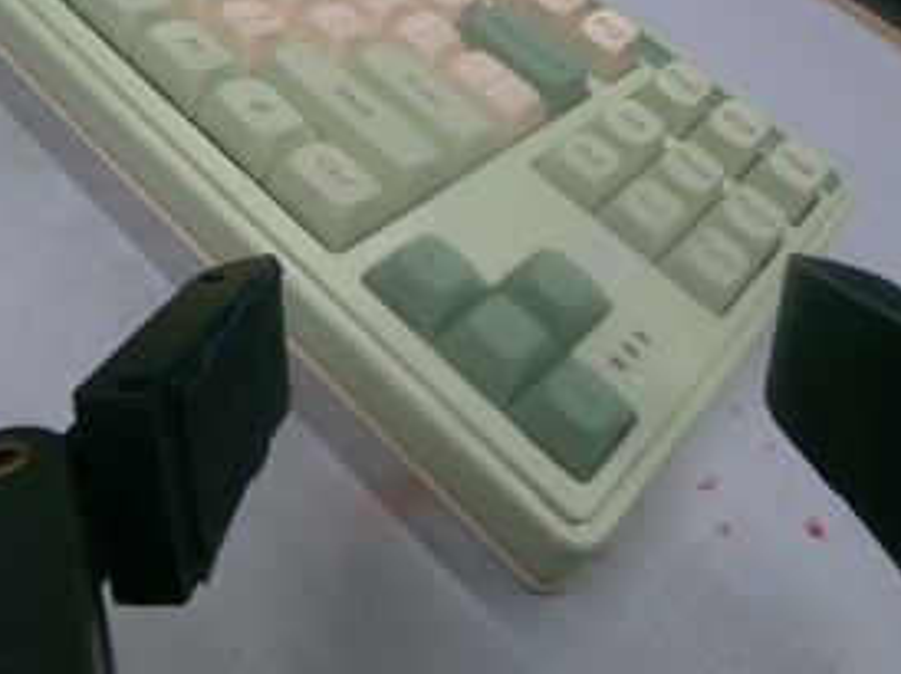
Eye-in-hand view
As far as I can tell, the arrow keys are 0.134 meters from the camera.
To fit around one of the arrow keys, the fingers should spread 0.016 meters.
